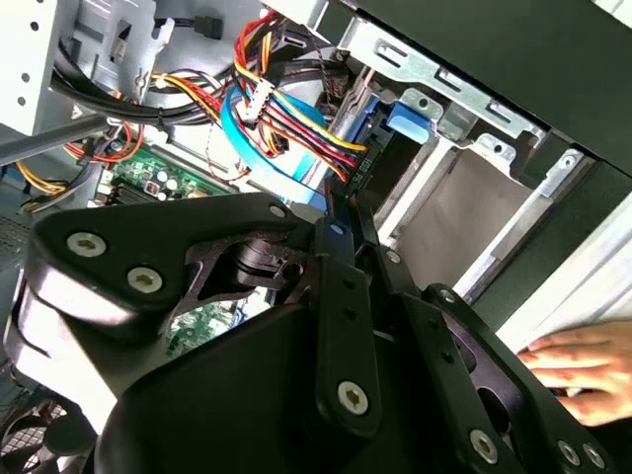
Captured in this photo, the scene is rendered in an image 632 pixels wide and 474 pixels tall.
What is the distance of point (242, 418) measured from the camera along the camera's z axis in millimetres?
62

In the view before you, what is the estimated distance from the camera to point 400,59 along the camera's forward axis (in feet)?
0.445

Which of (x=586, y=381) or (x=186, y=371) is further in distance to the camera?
(x=586, y=381)

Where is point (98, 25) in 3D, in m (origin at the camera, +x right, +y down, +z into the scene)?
(-0.156, -0.153, 0.280)

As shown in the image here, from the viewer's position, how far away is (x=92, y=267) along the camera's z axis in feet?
0.221

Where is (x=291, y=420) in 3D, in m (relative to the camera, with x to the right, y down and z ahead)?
(-0.004, 0.031, 0.065)

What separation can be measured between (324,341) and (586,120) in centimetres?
12.8

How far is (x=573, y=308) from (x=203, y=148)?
1.212ft

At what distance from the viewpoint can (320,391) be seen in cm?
6.4

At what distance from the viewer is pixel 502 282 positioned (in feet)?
0.544

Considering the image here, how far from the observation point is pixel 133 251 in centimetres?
7.5

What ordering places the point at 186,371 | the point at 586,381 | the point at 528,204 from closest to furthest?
the point at 186,371 < the point at 528,204 < the point at 586,381

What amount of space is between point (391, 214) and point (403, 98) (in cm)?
5.1

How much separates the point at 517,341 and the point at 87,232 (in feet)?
1.369

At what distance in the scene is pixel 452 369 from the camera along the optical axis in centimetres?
8.3

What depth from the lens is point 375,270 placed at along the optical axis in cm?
12.2

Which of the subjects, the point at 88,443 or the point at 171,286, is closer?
the point at 171,286

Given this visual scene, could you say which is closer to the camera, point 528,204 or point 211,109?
point 528,204

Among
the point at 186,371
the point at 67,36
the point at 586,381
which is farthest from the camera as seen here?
the point at 586,381

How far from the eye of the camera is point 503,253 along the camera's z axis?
0.542 ft

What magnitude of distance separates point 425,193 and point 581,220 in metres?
0.178

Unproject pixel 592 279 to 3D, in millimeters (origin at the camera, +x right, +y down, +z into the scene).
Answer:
(256, 41, 356)

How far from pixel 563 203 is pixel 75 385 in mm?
165
